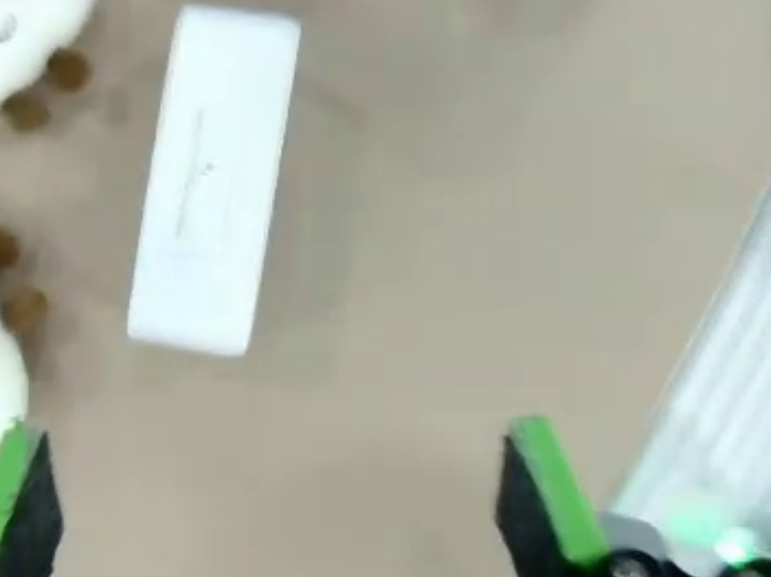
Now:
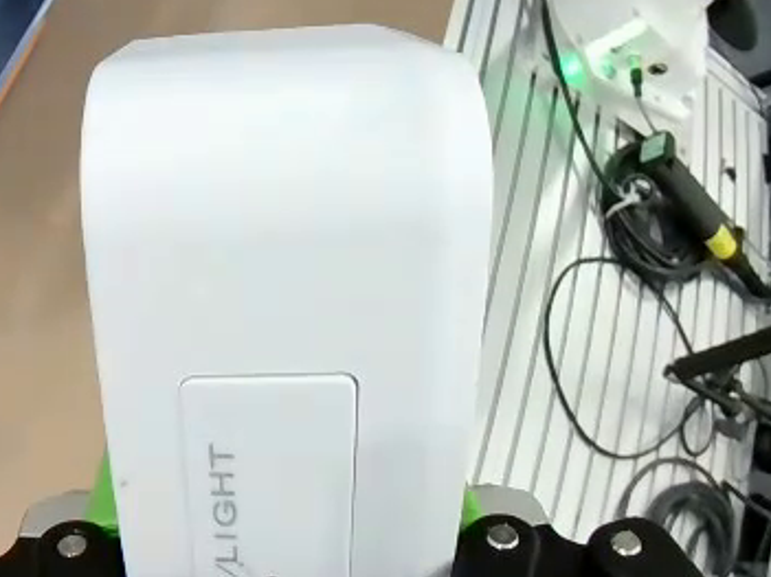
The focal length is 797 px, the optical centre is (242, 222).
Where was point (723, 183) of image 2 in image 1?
out of view
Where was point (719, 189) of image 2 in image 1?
out of view
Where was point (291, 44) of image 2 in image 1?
moved
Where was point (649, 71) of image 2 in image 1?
out of view
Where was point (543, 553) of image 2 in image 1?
on the gripper
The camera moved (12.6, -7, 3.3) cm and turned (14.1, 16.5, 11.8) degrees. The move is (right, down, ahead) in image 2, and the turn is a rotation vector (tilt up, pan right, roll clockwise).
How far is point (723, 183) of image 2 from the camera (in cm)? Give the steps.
Match in image 1: out of view, so can't triangulate
Depth ≈ 84.6 cm
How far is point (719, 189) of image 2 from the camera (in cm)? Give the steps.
Match in image 1: out of view, so can't triangulate
Depth ≈ 83.9 cm
